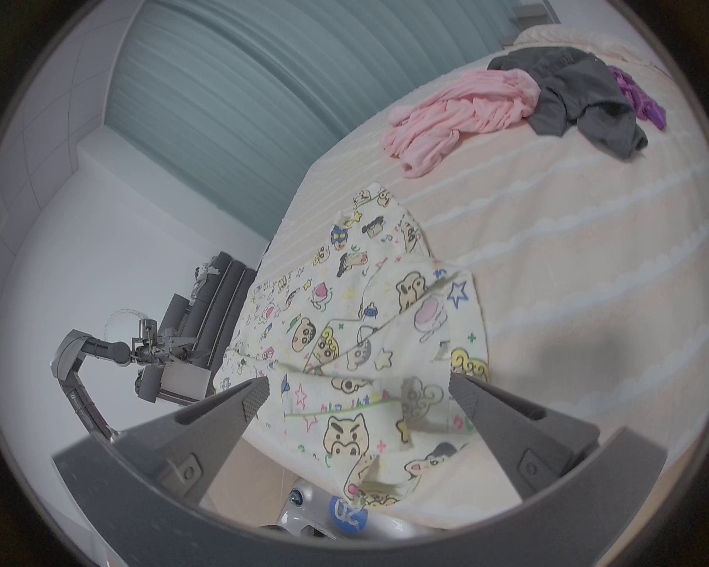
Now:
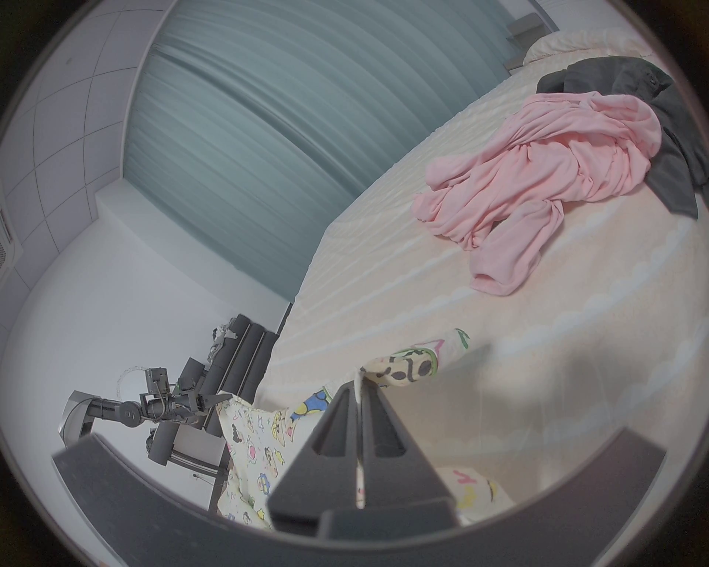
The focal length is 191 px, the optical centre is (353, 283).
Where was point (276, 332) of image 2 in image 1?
[256, 269]
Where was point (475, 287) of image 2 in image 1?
[404, 175]
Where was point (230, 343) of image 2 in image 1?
[213, 279]
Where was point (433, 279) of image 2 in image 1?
[384, 178]
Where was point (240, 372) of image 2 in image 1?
[223, 306]
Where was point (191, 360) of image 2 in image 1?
[176, 296]
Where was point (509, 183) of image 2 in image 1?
[428, 121]
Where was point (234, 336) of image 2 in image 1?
[216, 271]
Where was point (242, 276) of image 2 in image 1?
[224, 215]
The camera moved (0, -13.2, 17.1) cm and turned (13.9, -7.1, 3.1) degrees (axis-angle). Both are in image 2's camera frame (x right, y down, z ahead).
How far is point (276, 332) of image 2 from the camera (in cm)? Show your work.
In image 1: (256, 269)
Lens distortion: too large to triangulate
Depth by eye ≈ 204.8 cm
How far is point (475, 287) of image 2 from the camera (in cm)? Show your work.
In image 1: (404, 175)
Lens distortion: too large to triangulate
Depth by eye ≈ 18.4 cm
